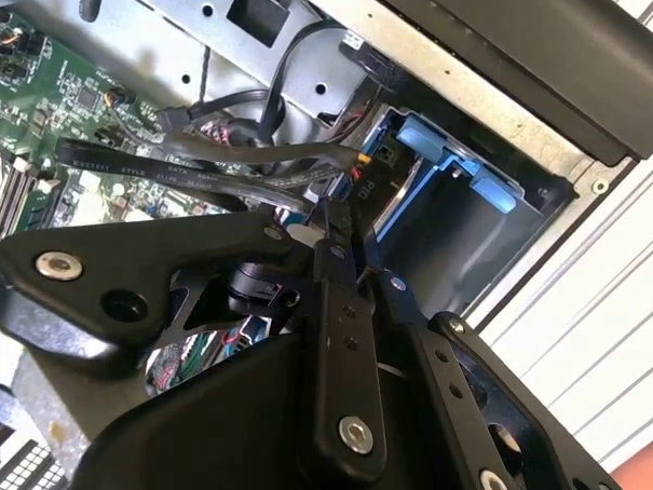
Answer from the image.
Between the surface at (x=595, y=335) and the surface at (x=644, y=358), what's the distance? About 4.8 cm.
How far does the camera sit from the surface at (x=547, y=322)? About 33.7 cm.
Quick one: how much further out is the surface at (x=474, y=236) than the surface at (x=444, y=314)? About 8.7 cm.
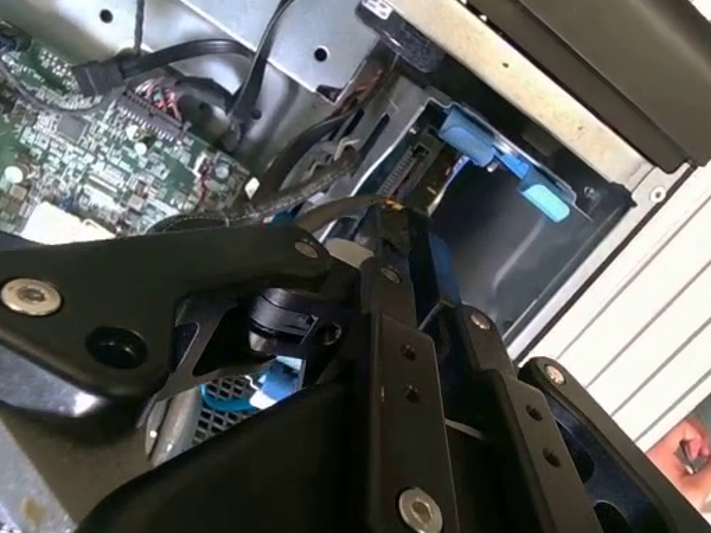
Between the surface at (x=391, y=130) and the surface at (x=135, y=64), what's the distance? About 14.5 cm.
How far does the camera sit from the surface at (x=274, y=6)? About 19.2 cm.
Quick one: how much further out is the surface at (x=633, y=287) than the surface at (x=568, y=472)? About 28.9 cm.
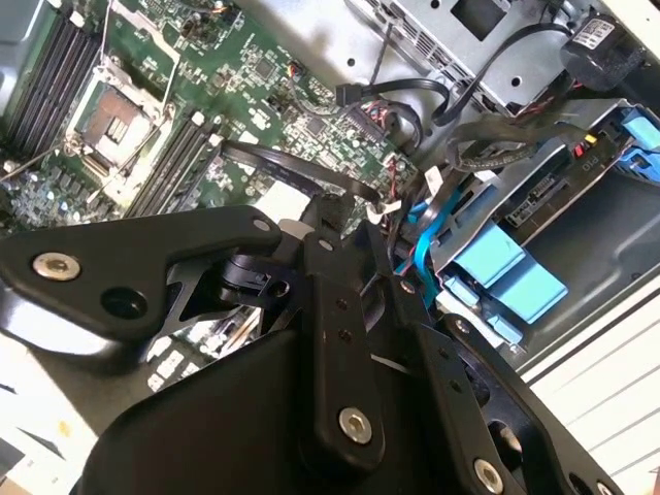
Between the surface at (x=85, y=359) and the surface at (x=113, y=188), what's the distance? About 34.4 cm.
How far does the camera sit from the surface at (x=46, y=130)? About 35.5 cm.
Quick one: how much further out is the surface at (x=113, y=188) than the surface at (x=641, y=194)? About 13.0 cm.
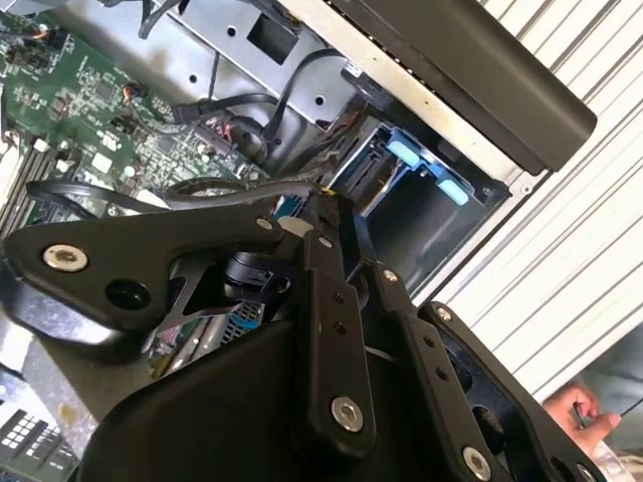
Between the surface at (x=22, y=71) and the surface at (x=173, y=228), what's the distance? About 31.3 cm.
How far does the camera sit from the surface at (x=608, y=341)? About 41.3 cm.
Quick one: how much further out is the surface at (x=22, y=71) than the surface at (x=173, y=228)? About 21.2 cm.
